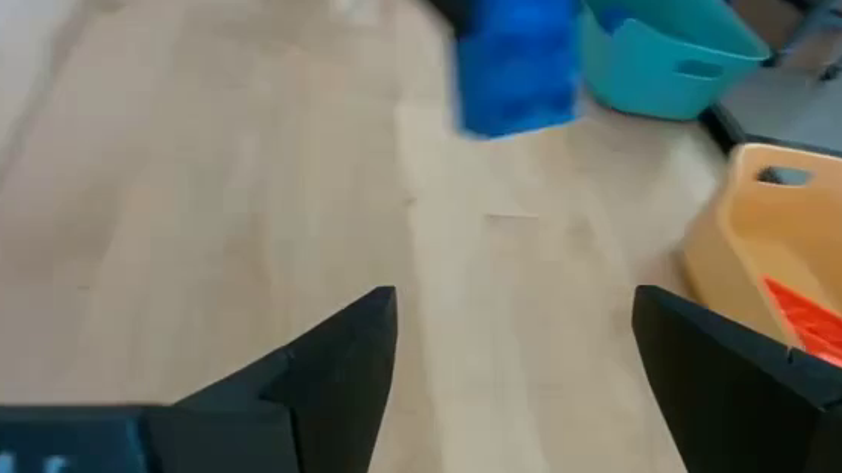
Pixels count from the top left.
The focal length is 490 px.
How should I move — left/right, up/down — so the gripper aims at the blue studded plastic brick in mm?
right: 3, then up: 52
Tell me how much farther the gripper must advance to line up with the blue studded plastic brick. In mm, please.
48
